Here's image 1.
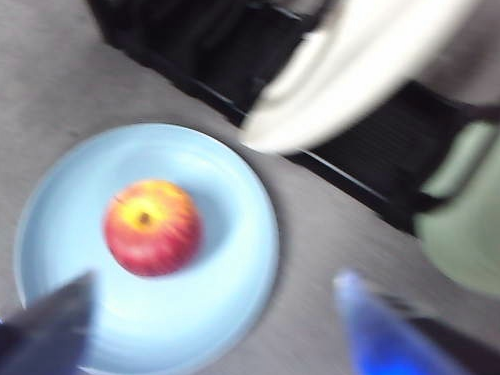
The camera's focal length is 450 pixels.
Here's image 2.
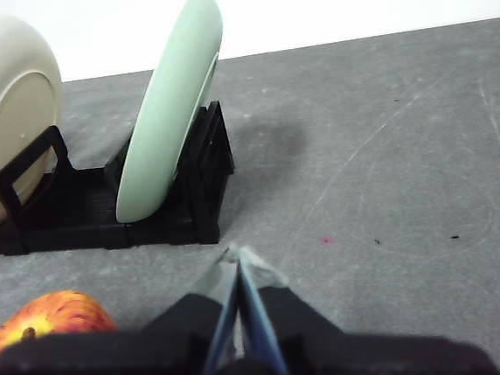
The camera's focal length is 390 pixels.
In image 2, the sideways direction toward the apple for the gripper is left.
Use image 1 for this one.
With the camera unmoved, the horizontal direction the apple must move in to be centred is right.
